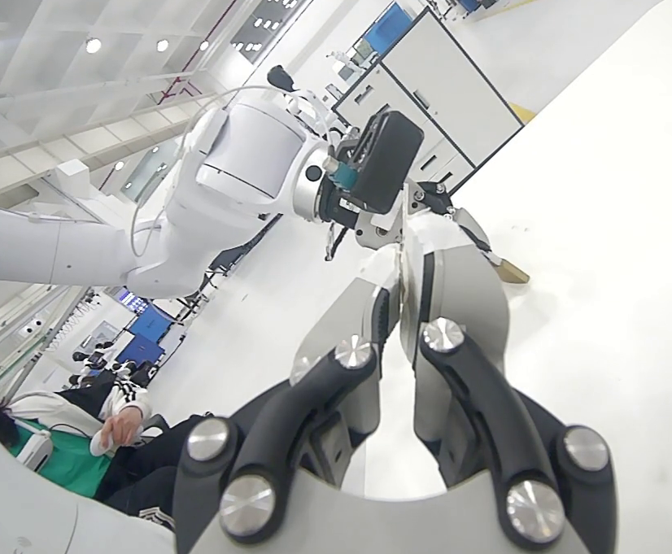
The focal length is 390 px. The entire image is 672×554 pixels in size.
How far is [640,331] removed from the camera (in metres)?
0.224

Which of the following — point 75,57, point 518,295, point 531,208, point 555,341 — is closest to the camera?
point 555,341

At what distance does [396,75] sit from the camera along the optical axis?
2.396 m

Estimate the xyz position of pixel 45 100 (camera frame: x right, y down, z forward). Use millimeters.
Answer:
(-3471, -2095, 4589)

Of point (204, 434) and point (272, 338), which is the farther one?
point (272, 338)

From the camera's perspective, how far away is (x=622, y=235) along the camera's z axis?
0.912 feet

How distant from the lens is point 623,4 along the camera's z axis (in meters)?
2.281

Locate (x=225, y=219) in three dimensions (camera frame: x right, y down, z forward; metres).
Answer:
(-0.111, -0.061, 0.409)

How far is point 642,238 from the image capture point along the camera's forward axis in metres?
0.262

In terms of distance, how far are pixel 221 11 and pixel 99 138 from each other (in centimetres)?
282.0

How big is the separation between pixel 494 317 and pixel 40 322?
6.278m

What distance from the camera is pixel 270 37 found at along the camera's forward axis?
6059mm

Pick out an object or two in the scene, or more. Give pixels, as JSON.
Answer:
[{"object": "thin silver key", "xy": [409, 299]}]

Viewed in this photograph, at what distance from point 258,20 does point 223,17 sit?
1.958 feet

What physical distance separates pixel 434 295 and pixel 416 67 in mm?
2675

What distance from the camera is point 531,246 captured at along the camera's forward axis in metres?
0.365

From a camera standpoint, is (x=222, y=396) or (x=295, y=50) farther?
(x=295, y=50)

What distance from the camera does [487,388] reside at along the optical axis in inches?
3.00
